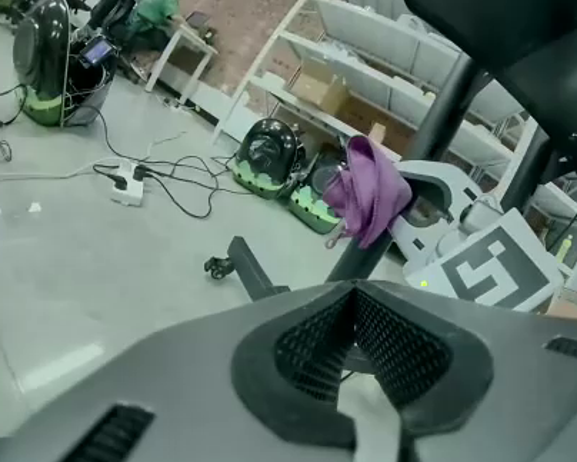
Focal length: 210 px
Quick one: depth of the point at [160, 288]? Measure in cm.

46.1 cm

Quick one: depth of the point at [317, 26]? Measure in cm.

167.3 cm

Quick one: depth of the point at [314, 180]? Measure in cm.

111.8 cm

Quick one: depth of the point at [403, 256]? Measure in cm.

152.9 cm

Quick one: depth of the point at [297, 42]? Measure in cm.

120.9 cm

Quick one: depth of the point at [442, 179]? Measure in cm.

16.7 cm

